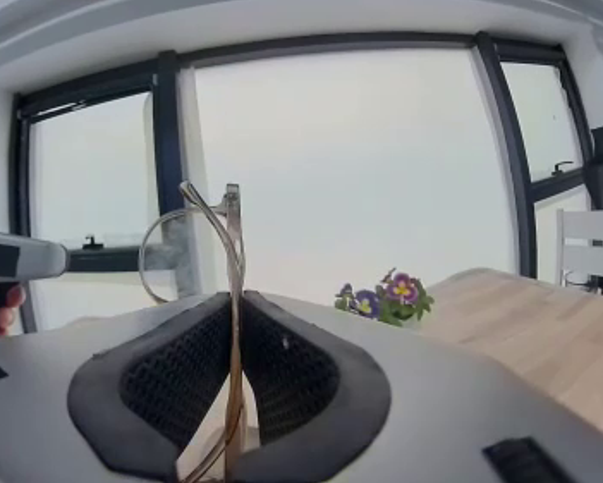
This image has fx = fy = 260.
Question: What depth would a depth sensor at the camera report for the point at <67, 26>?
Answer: 50.6 cm.

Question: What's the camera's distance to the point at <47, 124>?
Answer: 80.5 cm.

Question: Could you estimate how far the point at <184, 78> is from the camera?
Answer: 90.5 cm.

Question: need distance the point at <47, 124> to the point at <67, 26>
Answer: 55.4 cm.

